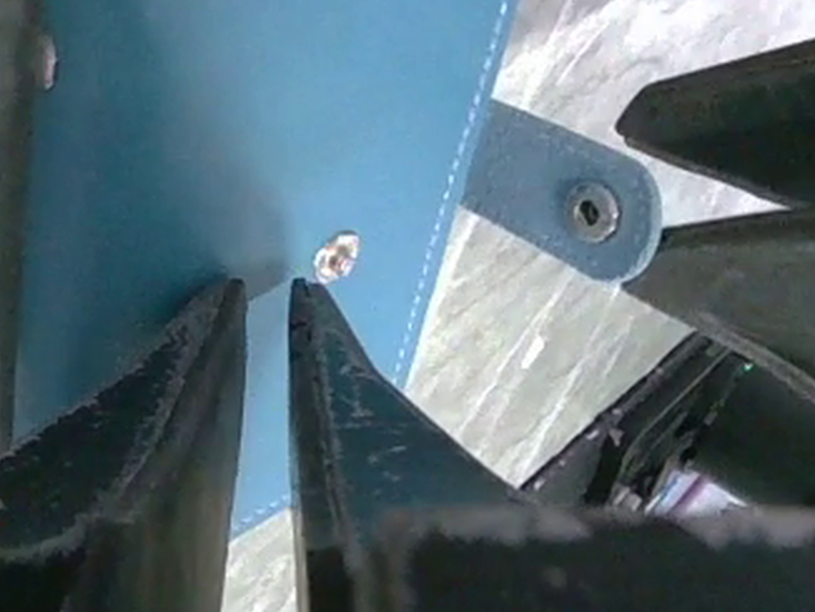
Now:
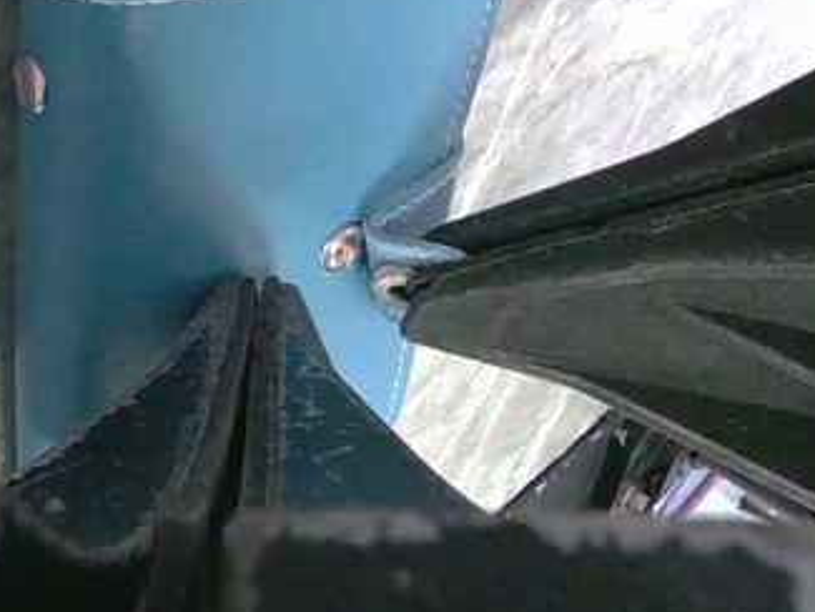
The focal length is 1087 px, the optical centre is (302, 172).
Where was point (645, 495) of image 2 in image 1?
[637, 496]
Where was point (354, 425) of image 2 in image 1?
on the gripper
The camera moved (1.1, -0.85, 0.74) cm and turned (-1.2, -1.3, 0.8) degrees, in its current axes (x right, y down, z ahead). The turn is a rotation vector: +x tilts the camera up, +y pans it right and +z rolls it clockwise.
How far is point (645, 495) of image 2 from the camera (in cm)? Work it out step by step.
Match in image 1: (637, 496)
Lens distortion: small
With the camera's turn undone = (637, 496) rotated by (1.2, 1.3, -0.8) degrees = (666, 469)
Shift in y = 469 - 495 = -26 px
Pixels from centre = 469 - 172 = 297 px
Depth = (focal length · move down - pixels from centre · move ahead) / shift = (1087 · (-0.85) - 297 · 0.74) / (-26) = (-923.95 - 219.78) / (-26) = -1143.73 / (-26) = 44.0 cm
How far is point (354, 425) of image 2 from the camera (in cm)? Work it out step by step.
Match in image 1: it moves with the camera, so can't triangulate
Estimated depth ≈ 9.2 cm
